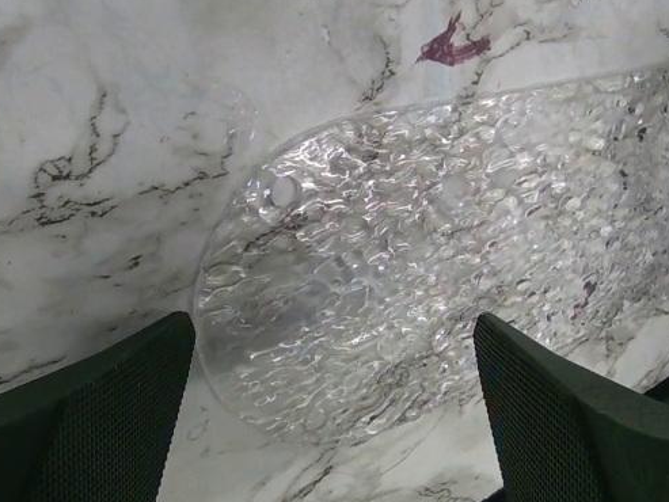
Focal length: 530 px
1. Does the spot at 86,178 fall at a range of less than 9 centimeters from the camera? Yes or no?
No.
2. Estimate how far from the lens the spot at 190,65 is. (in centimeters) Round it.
The range from the camera to the spot at 190,65 is 13 centimeters.
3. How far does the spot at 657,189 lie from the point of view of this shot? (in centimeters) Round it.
The spot at 657,189 is at a depth of 24 centimeters.
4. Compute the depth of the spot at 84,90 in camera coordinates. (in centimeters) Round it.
In camera coordinates, the spot at 84,90 has a depth of 12 centimeters.
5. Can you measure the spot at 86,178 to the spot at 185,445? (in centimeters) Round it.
The spot at 86,178 and the spot at 185,445 sit about 9 centimeters from each other.
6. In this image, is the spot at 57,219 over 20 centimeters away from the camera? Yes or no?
No.
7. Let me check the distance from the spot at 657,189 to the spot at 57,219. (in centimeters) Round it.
The straight-line distance between the spot at 657,189 and the spot at 57,219 is 24 centimeters.
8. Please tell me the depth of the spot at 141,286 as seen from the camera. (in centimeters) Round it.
Seen from the camera, the spot at 141,286 lies at a depth of 15 centimeters.
